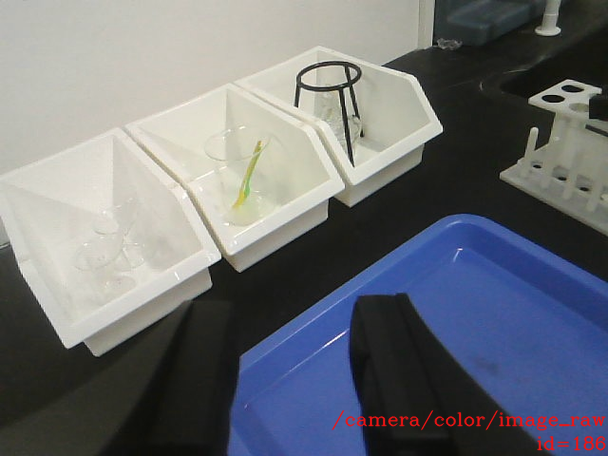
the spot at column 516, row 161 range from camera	0.612 m
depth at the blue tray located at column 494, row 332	0.423 m
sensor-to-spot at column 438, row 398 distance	0.081 m
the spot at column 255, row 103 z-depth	0.588 m
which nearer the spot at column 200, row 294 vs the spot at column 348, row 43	the spot at column 200, row 294
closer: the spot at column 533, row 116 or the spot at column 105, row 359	the spot at column 105, row 359
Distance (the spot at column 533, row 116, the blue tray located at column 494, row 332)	0.399 m
